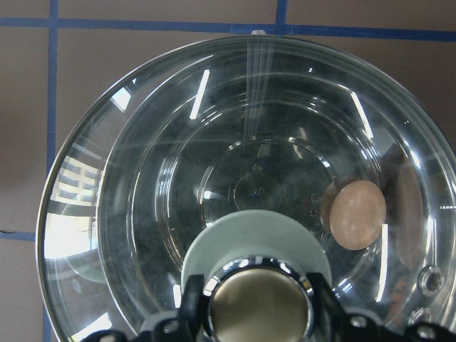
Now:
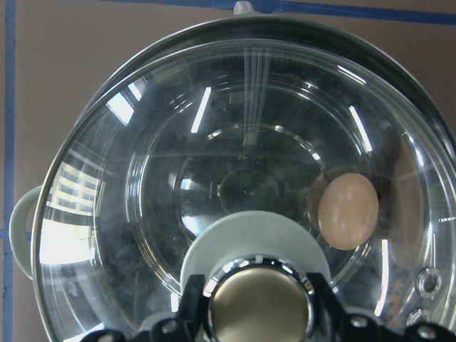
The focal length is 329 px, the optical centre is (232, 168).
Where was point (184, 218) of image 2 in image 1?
[206, 222]
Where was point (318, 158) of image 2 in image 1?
[329, 168]
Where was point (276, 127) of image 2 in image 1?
[290, 139]
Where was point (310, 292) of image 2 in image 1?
moved
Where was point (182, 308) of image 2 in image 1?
on the gripper
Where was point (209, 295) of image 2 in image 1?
moved
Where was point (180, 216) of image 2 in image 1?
[203, 220]
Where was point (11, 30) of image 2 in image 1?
[53, 57]
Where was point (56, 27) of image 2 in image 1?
[92, 53]
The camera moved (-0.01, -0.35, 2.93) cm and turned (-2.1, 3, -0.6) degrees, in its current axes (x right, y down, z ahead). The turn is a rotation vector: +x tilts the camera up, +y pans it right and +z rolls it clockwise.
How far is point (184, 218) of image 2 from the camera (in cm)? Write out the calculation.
Same point in image 1: (206, 222)
Lens distortion: small
Without the rotation = (206, 222) rotated by (2.1, -3, 0.6) degrees = (188, 210)
Shift in y = 210 - 218 = -8 px, too small to triangulate
Estimated depth ~ 28.2 cm
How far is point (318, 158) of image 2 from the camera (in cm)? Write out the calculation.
Same point in image 1: (329, 168)
Lens distortion: small
Without the rotation = (329, 168) rotated by (2.1, -3, 0.6) degrees = (311, 157)
Shift in x = 311 - 318 = -7 px, too small to triangulate
Estimated depth ~ 26.6 cm
